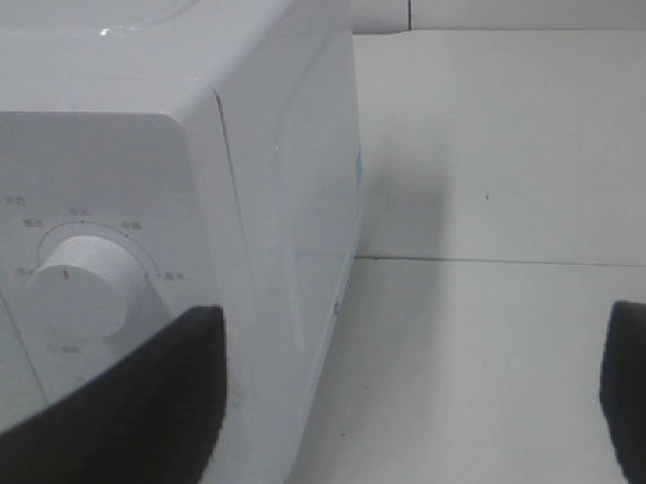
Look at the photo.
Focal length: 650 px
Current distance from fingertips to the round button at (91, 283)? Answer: The round button at (91, 283) is 6.6 inches away.
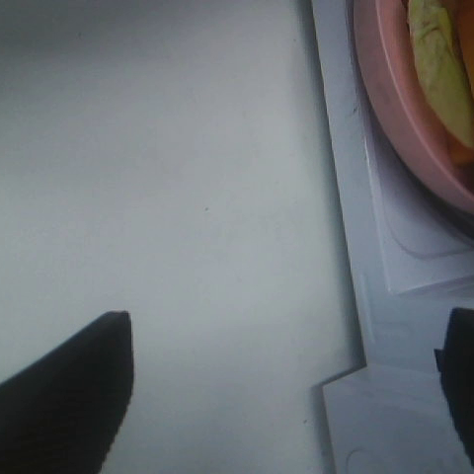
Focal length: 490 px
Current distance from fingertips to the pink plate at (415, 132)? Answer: The pink plate at (415, 132) is 6.0 inches away.
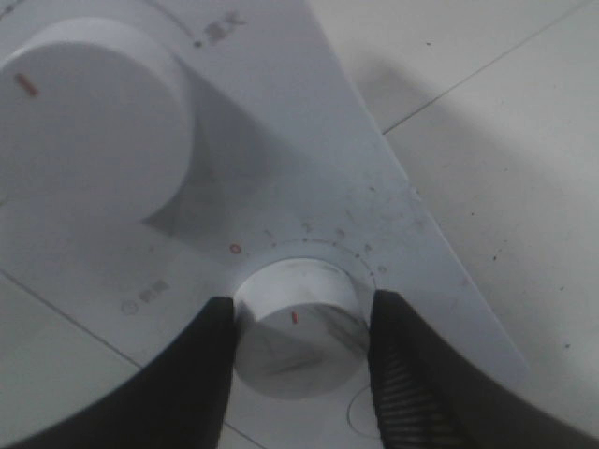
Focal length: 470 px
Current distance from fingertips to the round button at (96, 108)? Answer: The round button at (96, 108) is 2.8 inches away.
